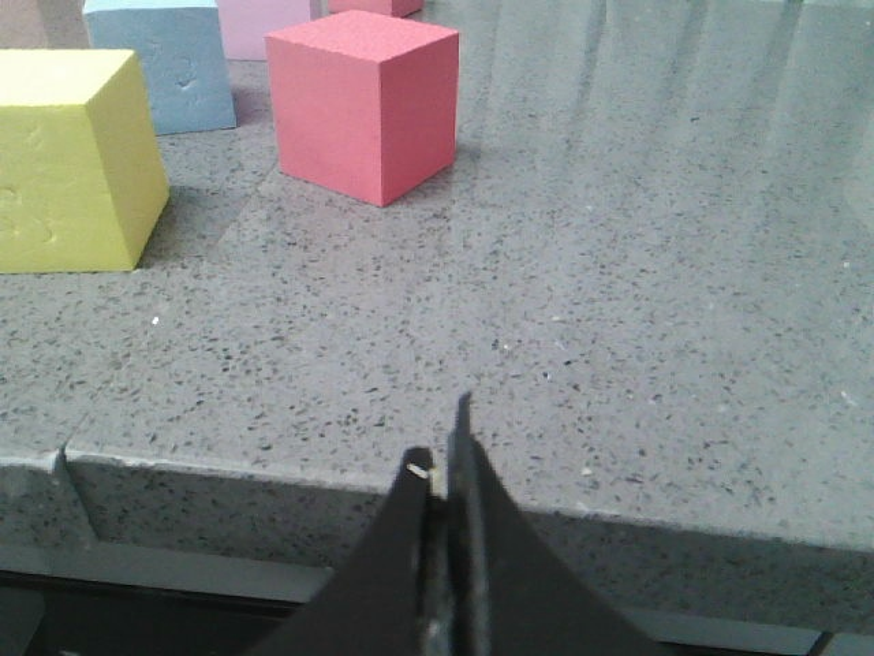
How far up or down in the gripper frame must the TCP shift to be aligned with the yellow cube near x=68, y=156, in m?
Up by 0.041 m.

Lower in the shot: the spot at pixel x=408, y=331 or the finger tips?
The finger tips.

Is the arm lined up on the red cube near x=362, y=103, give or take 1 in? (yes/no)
No.

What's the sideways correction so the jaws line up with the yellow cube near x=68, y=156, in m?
Left by 0.121 m.

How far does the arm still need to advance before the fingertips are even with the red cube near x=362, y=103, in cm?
18.4 cm.

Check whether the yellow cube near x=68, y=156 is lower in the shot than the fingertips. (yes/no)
No.

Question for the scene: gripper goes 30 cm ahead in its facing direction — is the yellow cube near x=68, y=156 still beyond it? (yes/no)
No.

